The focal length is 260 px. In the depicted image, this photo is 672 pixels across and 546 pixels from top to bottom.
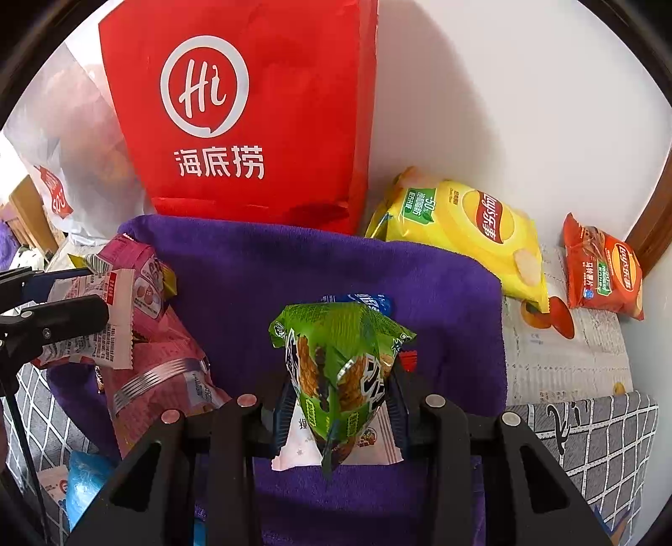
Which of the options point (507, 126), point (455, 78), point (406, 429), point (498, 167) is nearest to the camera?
point (406, 429)

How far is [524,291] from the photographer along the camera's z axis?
7.42 inches

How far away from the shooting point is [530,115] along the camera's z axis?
17.1cm

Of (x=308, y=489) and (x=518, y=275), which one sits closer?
(x=308, y=489)

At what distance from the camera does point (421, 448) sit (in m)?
0.062

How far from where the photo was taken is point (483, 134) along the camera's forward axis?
0.207 metres

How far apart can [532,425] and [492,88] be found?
298mm

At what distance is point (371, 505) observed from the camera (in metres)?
0.109

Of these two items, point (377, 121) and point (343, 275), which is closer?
point (343, 275)

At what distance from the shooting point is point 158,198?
0.214 m

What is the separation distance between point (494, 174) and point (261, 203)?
24.9 centimetres

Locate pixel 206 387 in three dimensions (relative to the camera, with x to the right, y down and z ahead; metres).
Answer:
(-0.078, 0.059, 0.128)

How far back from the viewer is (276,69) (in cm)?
10.8

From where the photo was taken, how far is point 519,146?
20.2 cm

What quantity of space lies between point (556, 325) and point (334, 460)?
0.809ft

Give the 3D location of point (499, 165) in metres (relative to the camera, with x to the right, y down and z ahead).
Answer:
(0.178, -0.135, 0.228)

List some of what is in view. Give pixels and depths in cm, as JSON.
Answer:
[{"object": "red paper bag", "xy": [251, 105], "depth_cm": 13.0}, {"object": "green snack bag", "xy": [340, 360], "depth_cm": 7.4}]

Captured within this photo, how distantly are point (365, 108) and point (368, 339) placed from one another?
151 mm
